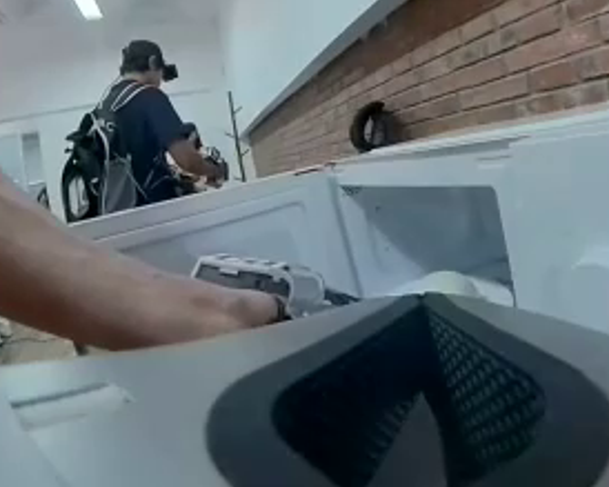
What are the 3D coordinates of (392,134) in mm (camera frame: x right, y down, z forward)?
(303, -384, 1141)

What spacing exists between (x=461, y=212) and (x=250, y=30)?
2.61 metres

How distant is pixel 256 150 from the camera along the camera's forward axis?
13.097 feet

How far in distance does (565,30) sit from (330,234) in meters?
0.59

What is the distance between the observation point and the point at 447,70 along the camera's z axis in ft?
2.55

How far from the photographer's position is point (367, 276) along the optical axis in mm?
499

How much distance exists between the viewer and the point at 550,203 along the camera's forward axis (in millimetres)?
133

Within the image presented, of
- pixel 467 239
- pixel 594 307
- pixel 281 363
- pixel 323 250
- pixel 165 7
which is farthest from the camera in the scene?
pixel 165 7

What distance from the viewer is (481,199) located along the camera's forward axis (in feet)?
1.77

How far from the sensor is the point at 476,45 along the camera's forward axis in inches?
25.37

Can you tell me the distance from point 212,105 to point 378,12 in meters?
3.63

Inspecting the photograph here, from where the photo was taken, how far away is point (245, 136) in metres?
3.99

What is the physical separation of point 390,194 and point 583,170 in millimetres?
393

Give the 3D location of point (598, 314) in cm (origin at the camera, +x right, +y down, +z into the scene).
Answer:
(11.9, 4.0, 11.2)

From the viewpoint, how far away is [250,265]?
0.967 ft

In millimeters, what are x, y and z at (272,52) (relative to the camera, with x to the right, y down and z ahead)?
(-269, -1167, 1962)

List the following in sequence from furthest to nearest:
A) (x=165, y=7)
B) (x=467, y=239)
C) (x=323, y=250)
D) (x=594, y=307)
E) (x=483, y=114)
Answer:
(x=165, y=7)
(x=483, y=114)
(x=467, y=239)
(x=323, y=250)
(x=594, y=307)

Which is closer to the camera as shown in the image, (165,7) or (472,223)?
(472,223)

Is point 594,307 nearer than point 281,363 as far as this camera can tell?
No

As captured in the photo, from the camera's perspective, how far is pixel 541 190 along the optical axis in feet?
0.44

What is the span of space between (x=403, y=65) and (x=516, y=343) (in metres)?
1.10

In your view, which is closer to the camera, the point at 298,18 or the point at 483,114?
the point at 483,114

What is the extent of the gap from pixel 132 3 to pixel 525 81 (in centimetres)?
467.8
